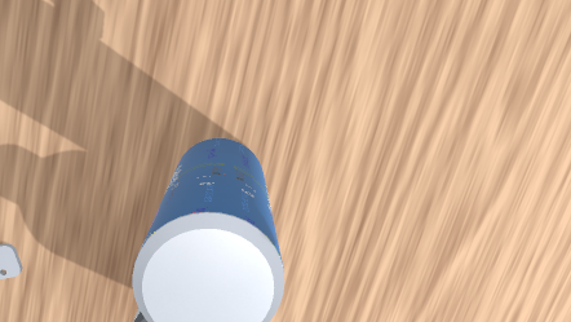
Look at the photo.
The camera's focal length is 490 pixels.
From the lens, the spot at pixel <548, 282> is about 333 mm away.
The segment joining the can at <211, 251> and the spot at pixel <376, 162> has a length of 164 mm.
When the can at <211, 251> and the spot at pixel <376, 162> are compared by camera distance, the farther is the spot at pixel <376, 162>.
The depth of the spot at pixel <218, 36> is 273 mm.
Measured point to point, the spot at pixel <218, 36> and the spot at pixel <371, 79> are 90 mm apart.
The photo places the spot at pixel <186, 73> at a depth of 276 mm.
